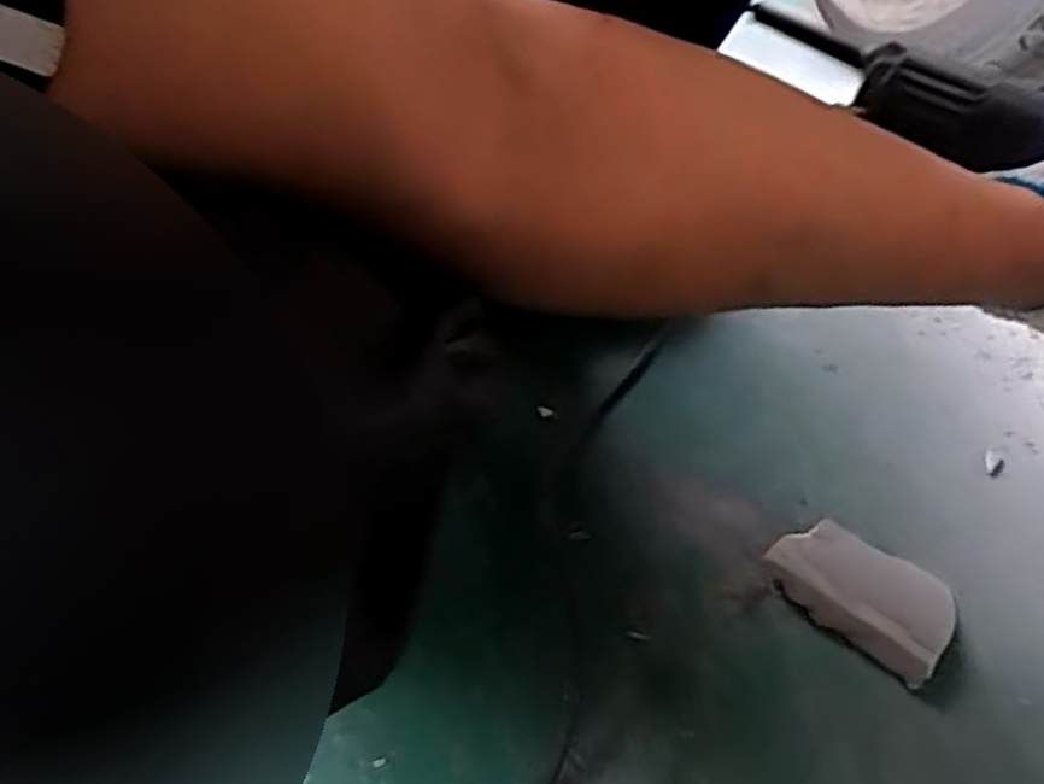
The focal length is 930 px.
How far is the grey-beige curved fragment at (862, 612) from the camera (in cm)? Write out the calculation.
Edge pixels: (782, 536), (947, 648)
Actual size ≈ 11.3 cm
Size in pixels = √((947 - 782)² + (648 - 536)²) = 199 px
Distance = focal length · actual size / size in pixels = 930 · 11.3 / 199 = 52.8 cm
